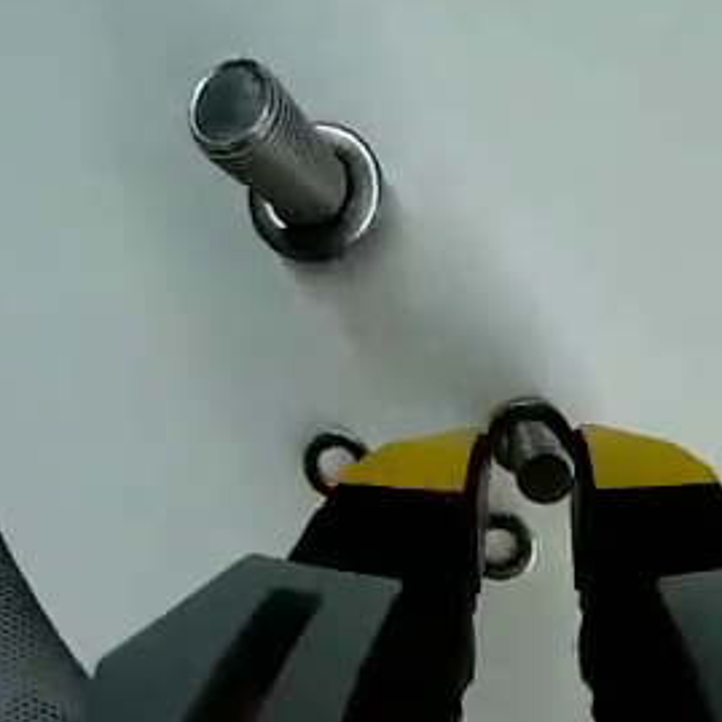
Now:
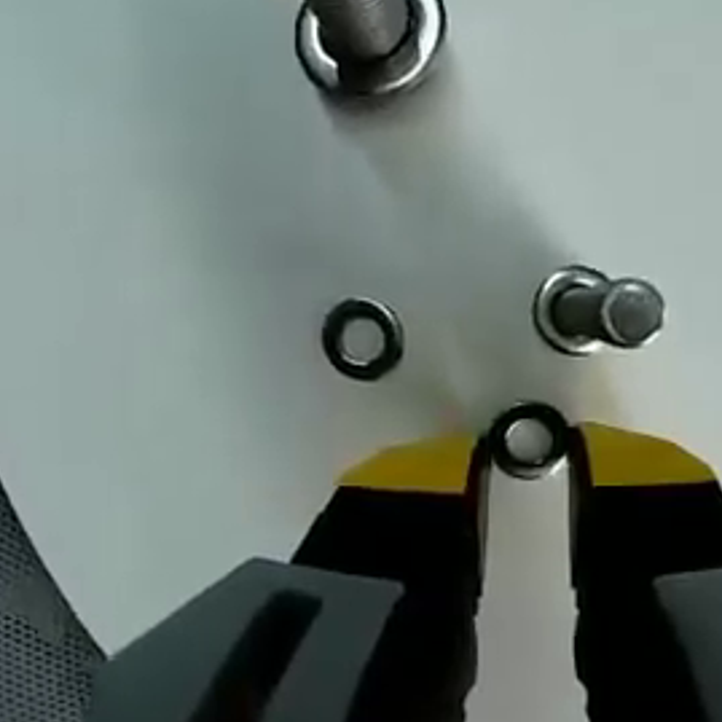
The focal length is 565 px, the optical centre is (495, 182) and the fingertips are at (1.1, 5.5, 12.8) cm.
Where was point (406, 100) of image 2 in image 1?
[356, 251]
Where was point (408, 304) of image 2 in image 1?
[374, 431]
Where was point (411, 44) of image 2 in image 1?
[354, 205]
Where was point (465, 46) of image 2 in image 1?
[410, 189]
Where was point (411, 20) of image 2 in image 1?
[351, 183]
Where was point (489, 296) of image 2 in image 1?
[453, 413]
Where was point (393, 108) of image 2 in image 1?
[344, 259]
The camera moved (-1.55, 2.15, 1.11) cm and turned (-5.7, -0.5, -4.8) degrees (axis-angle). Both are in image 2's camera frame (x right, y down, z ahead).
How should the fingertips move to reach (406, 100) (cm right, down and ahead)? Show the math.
In image 1: (356, 251)
Lens distortion: small
Without the rotation = (356, 251) rotated by (5.7, 0.5, 4.8) degrees = (359, 183)
Disparity in y = 183 - 100 = 83 px
Pixels from centre = 183 - 182 = 1 px
Depth = (focal length * move down - pixels from centre * move ahead) / disparity = (565 * 2.15 - 1 * 1.11) / 83 = (1214.75 - 1.11) / 83 = 1213.64 / 83 = 14.6 cm
Right of the camera = (x - centre x) * depth / focal length = (406 - 495) * 14.6 / 565 = -2.3 cm
Down from the camera = (y - centre y) * depth / focal length = (100 - 182) * 14.6 / 565 = -2.1 cm
From the fingertips = (right, down, depth) - fingertips = (-2.3, -2.1, 14.6) - (1.1, 5.5, 12.8) = (-3.4, -7.6, 1.8) cm
Is that point where the fingertips would close? no
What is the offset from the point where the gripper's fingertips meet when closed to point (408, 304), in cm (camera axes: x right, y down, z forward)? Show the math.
In image 1: (374, 431)
Lens distortion: too large to triangulate
Depth by eye ≈ 14.0 cm
Right of the camera = (x - centre x) * depth / focal length = (408 - 495) * 14.0 / 565 = -2.2 cm
Down from the camera = (y - centre y) * depth / focal length = (304 - 182) * 14.0 / 565 = 3.0 cm
From the fingertips = (right, down, depth) - fingertips = (-2.2, 3.0, 14.0) - (1.1, 5.5, 12.8) = (-3.3, -2.5, 1.2) cm
Is that point where the fingertips would close? no
